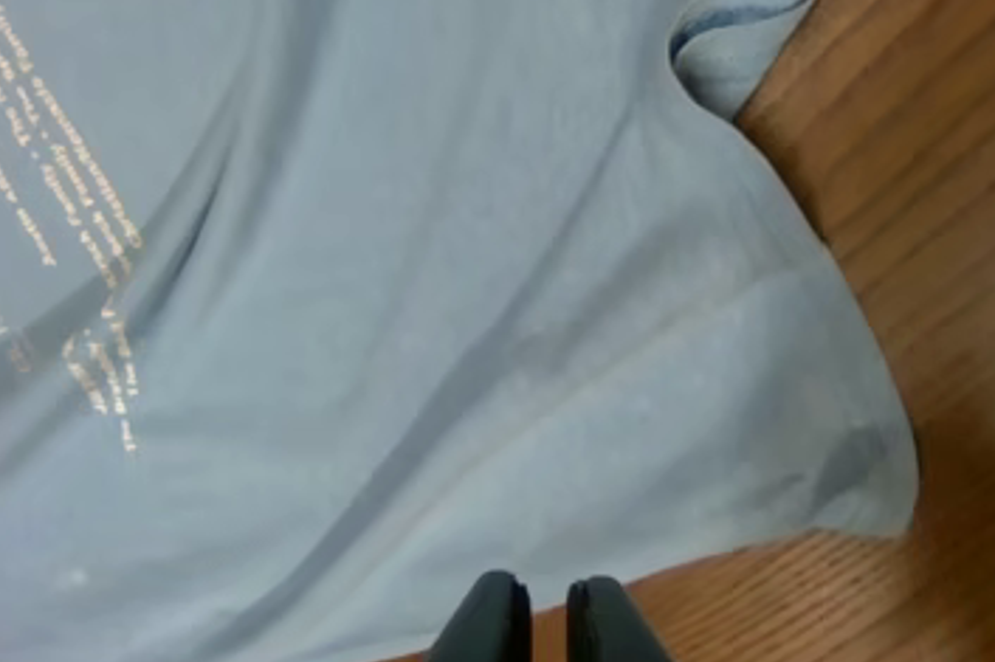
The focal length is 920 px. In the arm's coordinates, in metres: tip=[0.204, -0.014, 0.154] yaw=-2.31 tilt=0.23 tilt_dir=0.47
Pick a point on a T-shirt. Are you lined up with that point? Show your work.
T-shirt: at (249, 288)
Where the gripper would land: (681, 214)
Gap right in the image ~ -0.134 m
Gap up in the image ~ -0.033 m
Image right, in the arm's axes = (cos(yaw), sin(yaw)) = (cos(-2.31), sin(-2.31)) = (-0.674, -0.739)
Image up, in the arm's axes = (-sin(yaw), cos(yaw)) = (0.739, -0.674)
Move = gap right * image right + gap up * image up = -0.134 * (-0.674, -0.739) + (-0.033) * (0.739, -0.674) = (0.066, 0.121) m
Goal = tip + move = (0.204, -0.014) + (0.066, 0.121) = (0.270, 0.107) m
Distance to move = sqrt(0.066**2 + 0.121**2) = 0.138 m
Lined up (within 0.02 m)? 0.138 >= 0.02, so no
